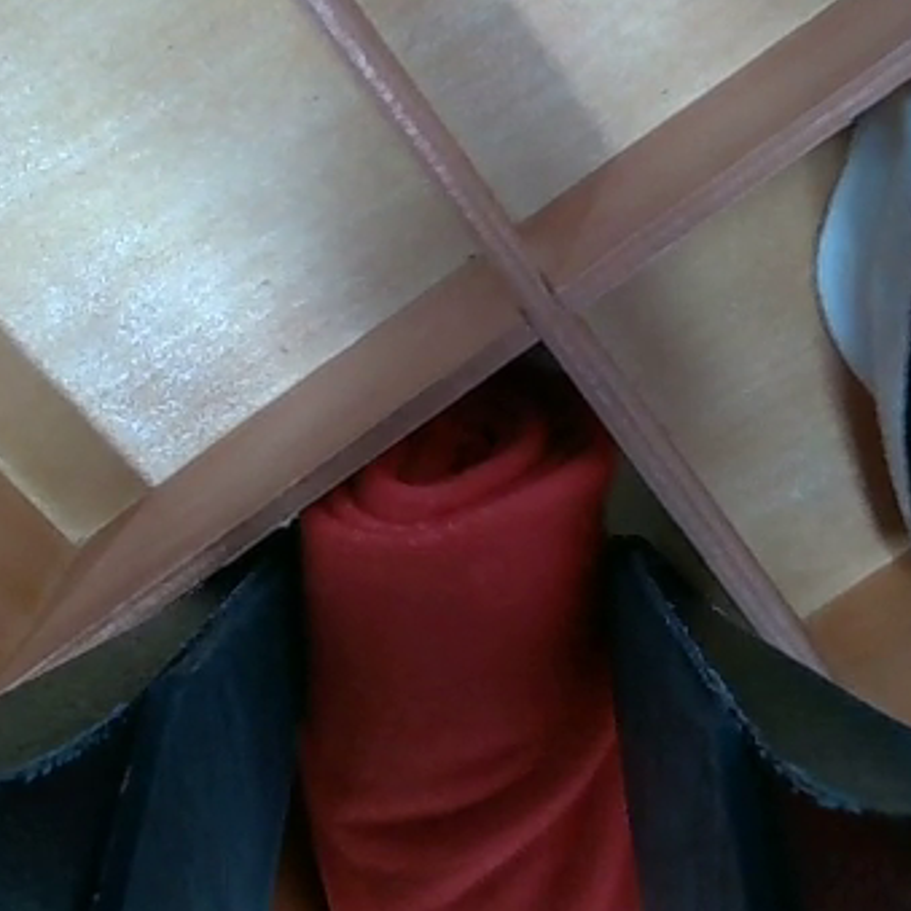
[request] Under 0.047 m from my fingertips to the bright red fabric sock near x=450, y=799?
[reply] Yes
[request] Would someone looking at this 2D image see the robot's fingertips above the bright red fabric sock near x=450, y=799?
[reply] Yes
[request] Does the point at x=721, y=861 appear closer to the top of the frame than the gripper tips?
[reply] No
